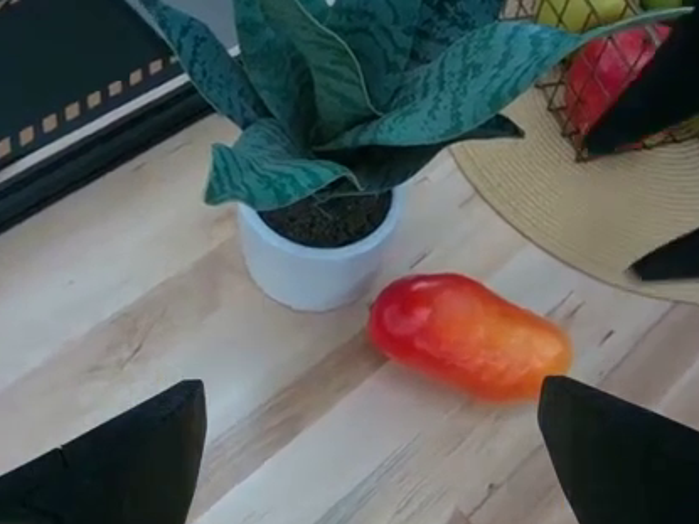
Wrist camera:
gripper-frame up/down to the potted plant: up by 0.062m
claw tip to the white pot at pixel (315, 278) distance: 0.207m
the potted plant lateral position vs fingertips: left by 0.014m
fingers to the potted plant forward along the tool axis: 0.144m
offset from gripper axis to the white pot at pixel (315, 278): left by 0.015m and down by 0.035m
